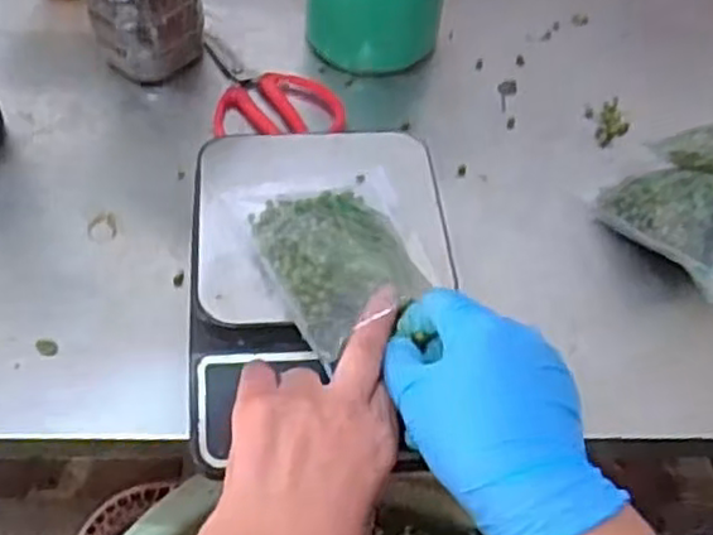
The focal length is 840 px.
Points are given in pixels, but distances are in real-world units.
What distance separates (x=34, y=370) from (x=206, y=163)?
163 millimetres

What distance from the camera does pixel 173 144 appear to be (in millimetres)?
600

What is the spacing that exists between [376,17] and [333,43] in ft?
0.134

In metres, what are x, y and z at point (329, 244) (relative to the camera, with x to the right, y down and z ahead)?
(-0.015, -0.013, 0.455)

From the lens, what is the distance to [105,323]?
1.678 feet

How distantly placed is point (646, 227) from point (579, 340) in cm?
8.3

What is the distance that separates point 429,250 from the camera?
1.588 feet

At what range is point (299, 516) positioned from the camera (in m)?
0.345

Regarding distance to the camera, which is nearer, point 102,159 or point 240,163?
point 240,163

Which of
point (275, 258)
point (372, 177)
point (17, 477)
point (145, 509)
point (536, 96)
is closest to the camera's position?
point (275, 258)

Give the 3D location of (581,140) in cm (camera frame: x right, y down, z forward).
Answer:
(16.3, -9.3, 62.2)

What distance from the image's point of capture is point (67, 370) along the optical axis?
491mm

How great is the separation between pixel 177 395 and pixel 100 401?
45mm

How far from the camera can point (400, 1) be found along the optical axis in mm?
628

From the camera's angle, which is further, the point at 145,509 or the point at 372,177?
the point at 145,509

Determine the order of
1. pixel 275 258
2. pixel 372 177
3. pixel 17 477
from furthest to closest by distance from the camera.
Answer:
pixel 17 477 → pixel 372 177 → pixel 275 258

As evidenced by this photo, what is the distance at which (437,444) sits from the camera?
0.364 metres

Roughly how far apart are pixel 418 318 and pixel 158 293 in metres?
0.189

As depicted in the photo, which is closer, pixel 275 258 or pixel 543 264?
pixel 275 258

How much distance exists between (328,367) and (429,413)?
0.065 m

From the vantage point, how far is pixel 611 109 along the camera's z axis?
2.106ft

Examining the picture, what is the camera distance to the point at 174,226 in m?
0.553

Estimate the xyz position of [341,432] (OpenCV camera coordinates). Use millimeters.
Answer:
(-7, 72, 371)
